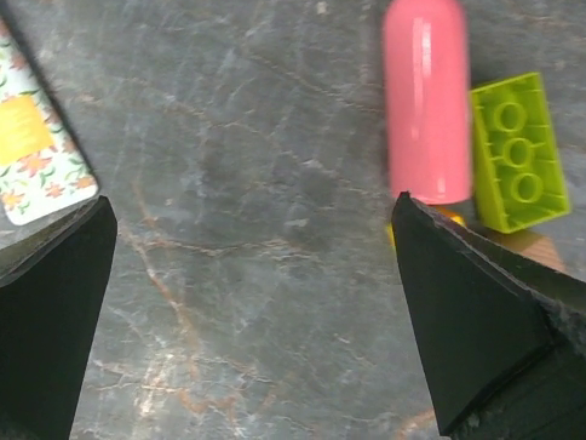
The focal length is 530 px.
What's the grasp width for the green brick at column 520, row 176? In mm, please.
It measures about 37 millimeters.
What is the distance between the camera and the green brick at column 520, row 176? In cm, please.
It's about 22.5 centimeters away.
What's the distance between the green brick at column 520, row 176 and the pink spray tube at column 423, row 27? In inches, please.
They're about 3.1 inches apart.
